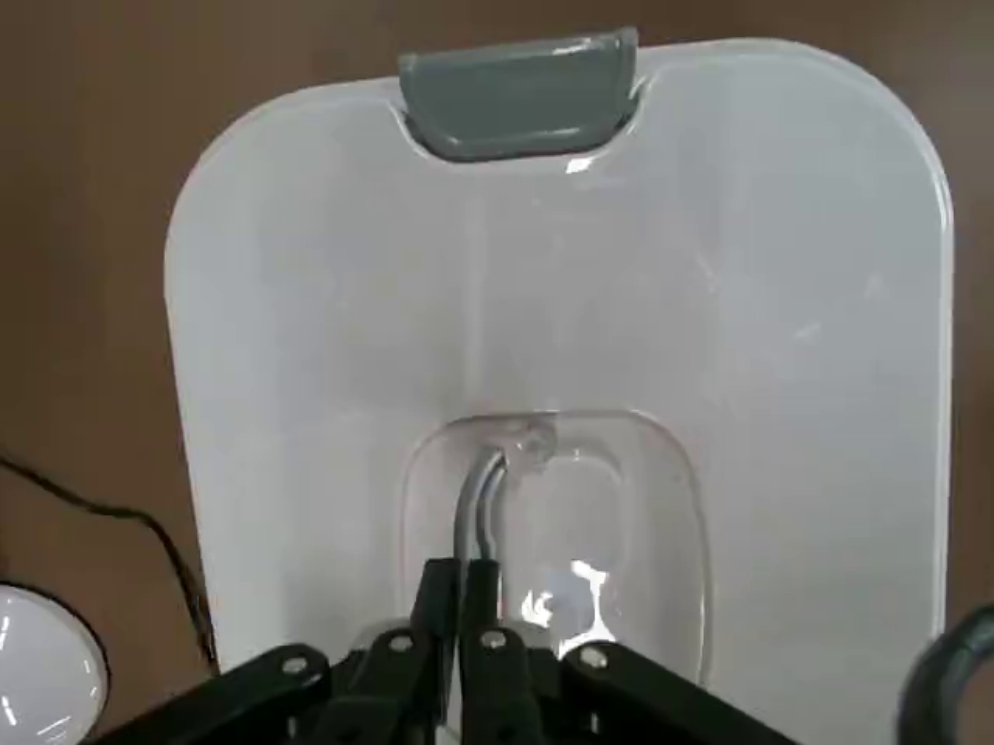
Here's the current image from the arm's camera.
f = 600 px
The real width of the grey clip is roughly 3 centimetres.
The distance between the lens and the grey clip is 15 centimetres.
The length of the grey clip is about 6 centimetres.
